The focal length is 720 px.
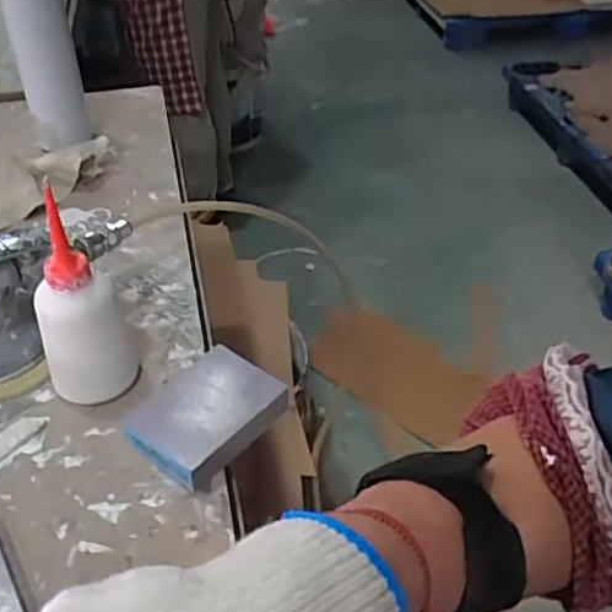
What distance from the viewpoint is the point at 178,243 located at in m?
0.675

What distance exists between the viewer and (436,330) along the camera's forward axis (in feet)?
5.968

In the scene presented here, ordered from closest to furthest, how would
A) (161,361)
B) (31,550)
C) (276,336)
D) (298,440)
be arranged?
(31,550), (161,361), (298,440), (276,336)

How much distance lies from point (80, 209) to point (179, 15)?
115.2 centimetres

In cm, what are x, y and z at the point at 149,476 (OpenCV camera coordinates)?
(-10.6, 11.5, 48.0)

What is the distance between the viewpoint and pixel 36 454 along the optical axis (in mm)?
495

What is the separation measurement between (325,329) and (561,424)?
1442 millimetres

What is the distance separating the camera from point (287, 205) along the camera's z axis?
2.128m

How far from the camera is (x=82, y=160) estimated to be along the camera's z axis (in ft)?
2.456

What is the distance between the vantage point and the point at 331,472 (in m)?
1.425

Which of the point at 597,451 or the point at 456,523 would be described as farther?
the point at 597,451

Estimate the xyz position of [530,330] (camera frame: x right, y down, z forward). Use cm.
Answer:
(55.8, 6.1, 182.6)

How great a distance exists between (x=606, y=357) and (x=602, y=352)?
0.014 metres

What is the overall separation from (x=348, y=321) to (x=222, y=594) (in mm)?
1598

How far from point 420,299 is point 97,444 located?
1.413 metres

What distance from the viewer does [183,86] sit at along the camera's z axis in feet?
5.689

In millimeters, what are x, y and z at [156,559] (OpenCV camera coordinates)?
(-91, 155, 434)

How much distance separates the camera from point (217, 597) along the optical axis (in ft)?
0.626

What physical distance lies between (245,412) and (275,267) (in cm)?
140.0

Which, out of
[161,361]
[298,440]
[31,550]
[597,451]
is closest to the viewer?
[597,451]

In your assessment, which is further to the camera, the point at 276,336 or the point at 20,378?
the point at 276,336

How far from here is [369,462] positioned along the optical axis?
58.52 inches

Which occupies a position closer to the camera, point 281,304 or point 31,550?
point 31,550
